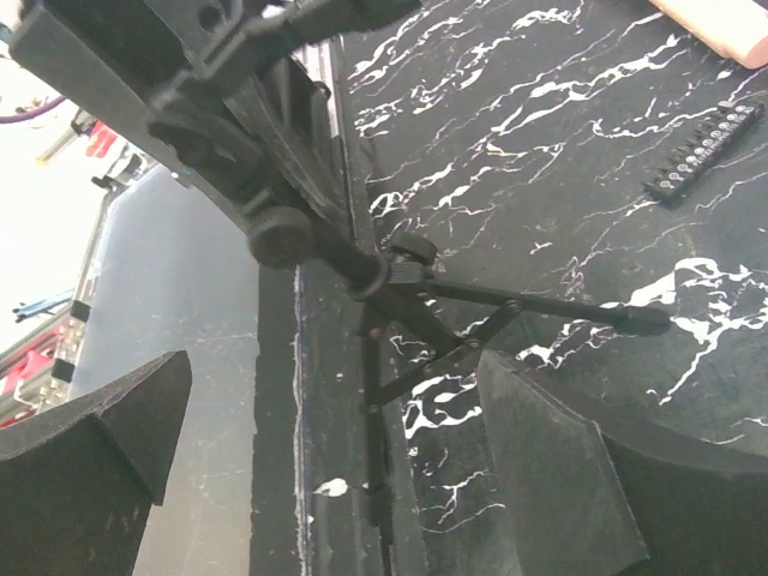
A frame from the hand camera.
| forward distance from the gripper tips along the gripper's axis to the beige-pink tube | 256 millimetres |
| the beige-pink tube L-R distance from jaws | 256 millimetres right |
